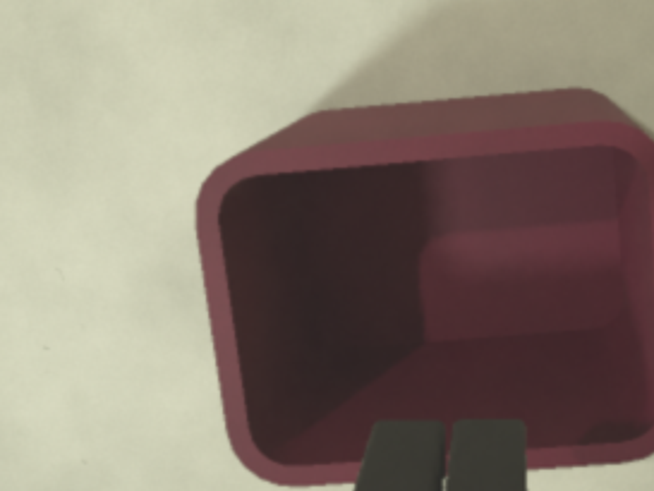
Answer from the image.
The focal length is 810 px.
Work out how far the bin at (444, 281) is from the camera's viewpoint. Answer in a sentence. It's 9.3in away.
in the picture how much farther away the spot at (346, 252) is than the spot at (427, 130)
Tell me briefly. 2.7in, approximately.
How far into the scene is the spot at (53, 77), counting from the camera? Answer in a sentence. Its depth is about 9.7in.
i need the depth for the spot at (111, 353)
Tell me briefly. Roughly 10.5in.
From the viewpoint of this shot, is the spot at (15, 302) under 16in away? Yes
